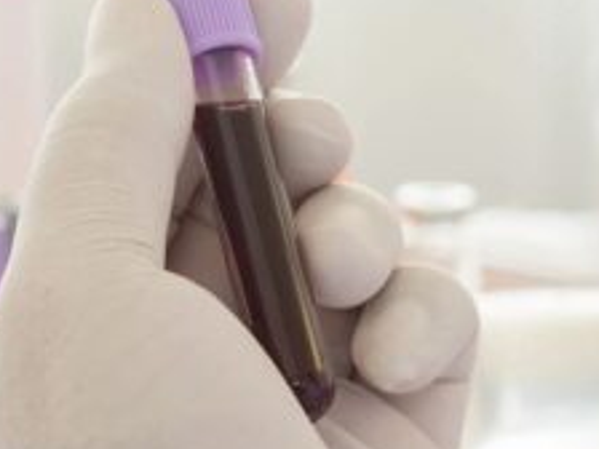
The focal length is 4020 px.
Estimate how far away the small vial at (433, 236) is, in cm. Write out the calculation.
Edges: (471, 186), (471, 291)
Real size ≈ 2.6 cm
Size in pixels = 291 − 186 = 105 px
Distance = focal length × real size ÷ size in pixels = 4020 × 2.6 ÷ 105 = 99.5 cm
